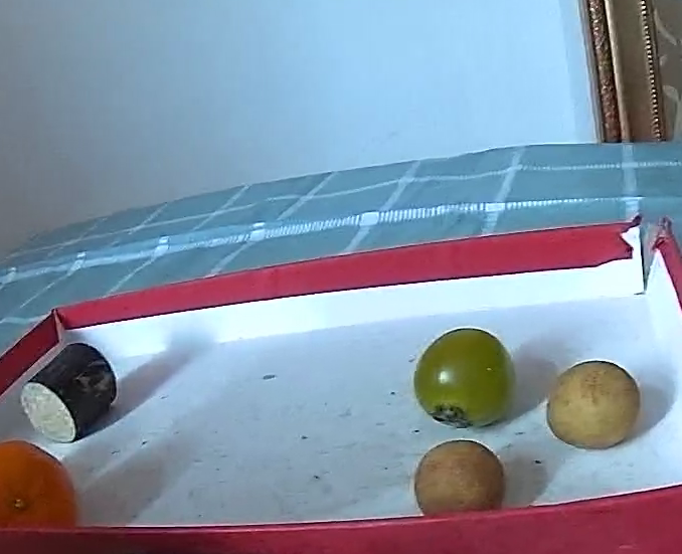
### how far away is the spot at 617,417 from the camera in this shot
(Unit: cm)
21.9 cm.

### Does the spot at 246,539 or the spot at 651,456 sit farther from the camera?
The spot at 651,456.

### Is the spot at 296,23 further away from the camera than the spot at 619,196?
Yes.

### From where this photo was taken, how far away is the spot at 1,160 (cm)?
98.3 cm.

